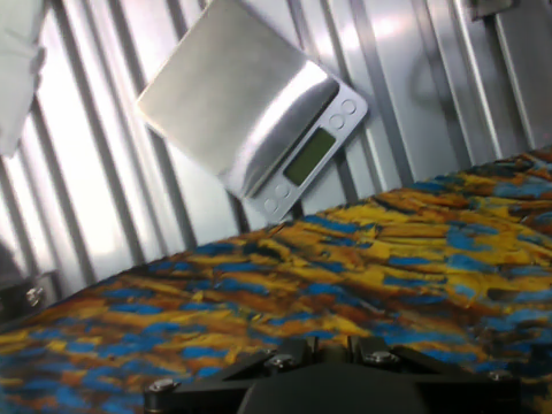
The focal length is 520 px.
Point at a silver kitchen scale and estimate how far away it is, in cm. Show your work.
Position in the image: (242, 101)
Endpoints: (175, 49), (324, 166)
Size in the image = sqrt((324 - 175)^2 + (166 - 49)^2) = 189 px
True size: about 12.3 cm
Distance from the camera = focal length * true size / size in the image = 520 * 12.3 / 189 = 33.8 cm
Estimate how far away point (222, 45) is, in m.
0.339
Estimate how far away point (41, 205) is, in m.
0.374
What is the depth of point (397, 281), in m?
0.355
